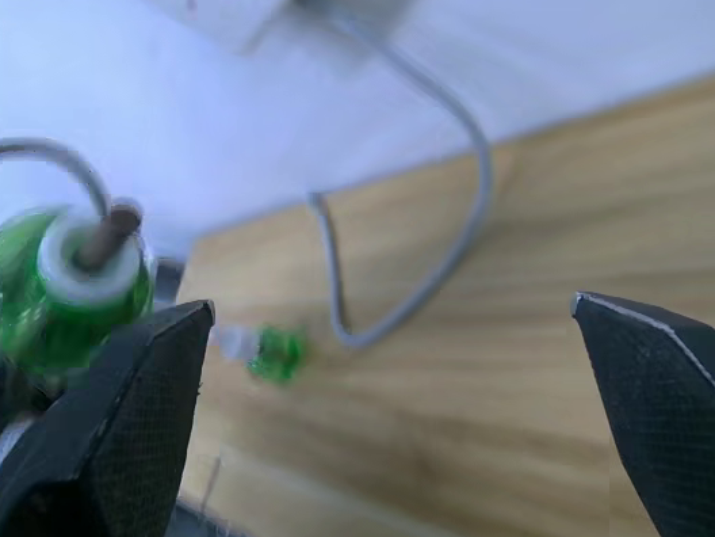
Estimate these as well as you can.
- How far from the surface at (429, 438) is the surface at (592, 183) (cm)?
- About 18 cm
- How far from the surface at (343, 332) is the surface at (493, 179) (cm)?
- About 16 cm
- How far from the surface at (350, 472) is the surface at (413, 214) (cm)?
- About 19 cm
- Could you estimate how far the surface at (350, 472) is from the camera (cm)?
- About 37 cm
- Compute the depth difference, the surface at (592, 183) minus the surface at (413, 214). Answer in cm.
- About -10 cm
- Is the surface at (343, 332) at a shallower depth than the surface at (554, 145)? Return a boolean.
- False
